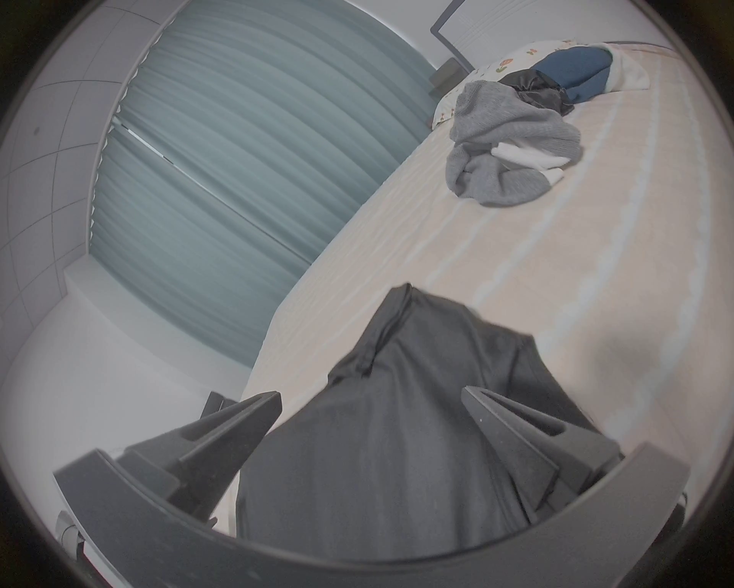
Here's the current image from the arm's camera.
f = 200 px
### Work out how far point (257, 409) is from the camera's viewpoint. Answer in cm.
6.8 centimetres

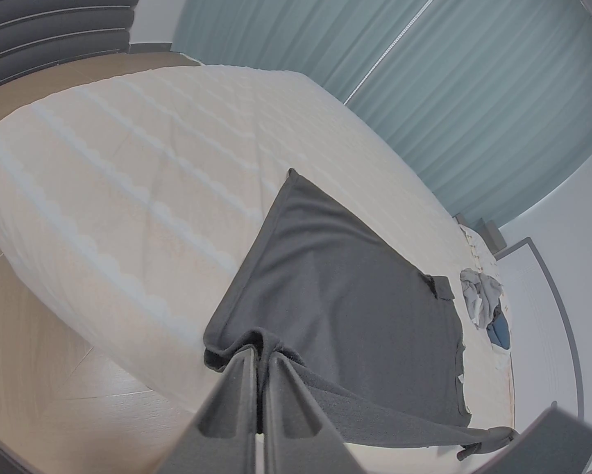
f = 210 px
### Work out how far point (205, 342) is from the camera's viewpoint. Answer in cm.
15.6 centimetres

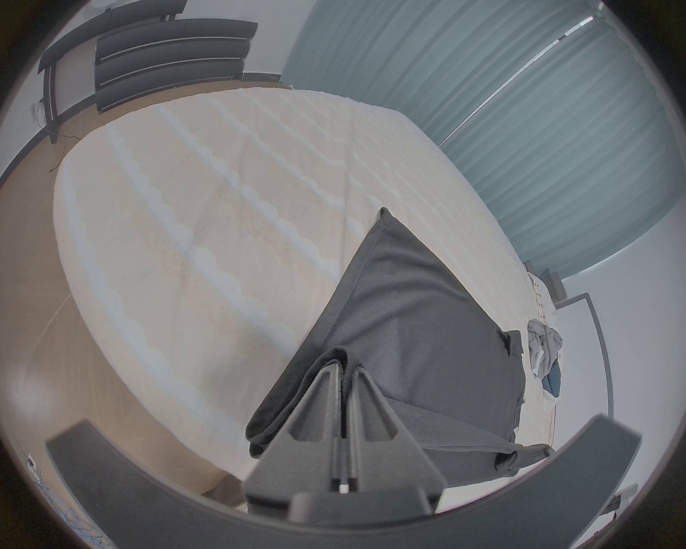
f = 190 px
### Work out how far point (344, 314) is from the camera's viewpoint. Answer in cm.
16.5 centimetres

